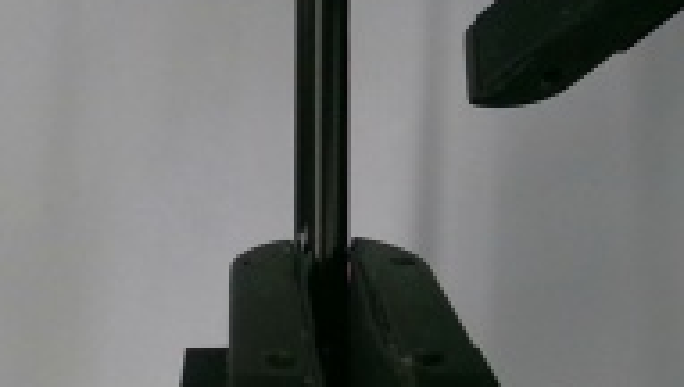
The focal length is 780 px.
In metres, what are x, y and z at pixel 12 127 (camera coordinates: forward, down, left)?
(0.246, -0.022, 0.108)

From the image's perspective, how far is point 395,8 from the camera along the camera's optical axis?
0.866 ft

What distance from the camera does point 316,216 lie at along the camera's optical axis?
0.09 metres

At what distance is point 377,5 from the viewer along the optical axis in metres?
0.26

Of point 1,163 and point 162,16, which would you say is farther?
point 162,16

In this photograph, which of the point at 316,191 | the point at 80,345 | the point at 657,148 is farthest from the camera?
the point at 657,148

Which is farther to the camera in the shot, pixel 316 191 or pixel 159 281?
pixel 159 281

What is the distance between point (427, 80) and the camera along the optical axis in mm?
255

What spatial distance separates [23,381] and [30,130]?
82 millimetres

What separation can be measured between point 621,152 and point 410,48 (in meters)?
0.07

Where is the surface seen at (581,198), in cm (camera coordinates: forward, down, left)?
(24.4, 0.2, -7.1)

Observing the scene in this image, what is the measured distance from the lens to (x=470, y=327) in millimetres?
229

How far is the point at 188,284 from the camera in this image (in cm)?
23.0

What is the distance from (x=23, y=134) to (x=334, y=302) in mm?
188

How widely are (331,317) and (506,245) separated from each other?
0.16 meters

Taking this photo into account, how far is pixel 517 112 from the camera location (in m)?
0.25

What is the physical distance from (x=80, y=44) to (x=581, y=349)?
0.605ft

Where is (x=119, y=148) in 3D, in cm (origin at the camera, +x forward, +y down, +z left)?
(24.4, -1.4, 7.1)

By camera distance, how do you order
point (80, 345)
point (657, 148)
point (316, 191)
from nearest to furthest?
point (316, 191), point (80, 345), point (657, 148)

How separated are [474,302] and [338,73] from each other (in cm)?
15.0

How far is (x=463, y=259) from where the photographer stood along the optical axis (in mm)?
236

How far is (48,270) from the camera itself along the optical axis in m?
0.23

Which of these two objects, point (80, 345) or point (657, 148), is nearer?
point (80, 345)
